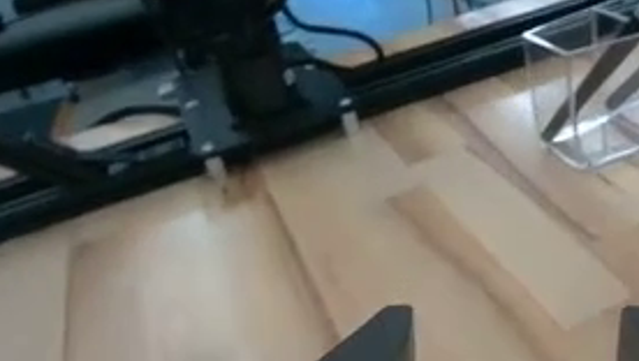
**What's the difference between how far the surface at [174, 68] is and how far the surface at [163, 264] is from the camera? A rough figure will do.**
409 millimeters

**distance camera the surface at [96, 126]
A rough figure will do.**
708 millimeters

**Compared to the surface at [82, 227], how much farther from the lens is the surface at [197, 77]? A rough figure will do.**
151 millimeters

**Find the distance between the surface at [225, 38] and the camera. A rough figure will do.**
558 millimeters

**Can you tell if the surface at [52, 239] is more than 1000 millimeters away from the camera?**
no

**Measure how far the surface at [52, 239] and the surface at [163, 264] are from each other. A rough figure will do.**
113 millimeters

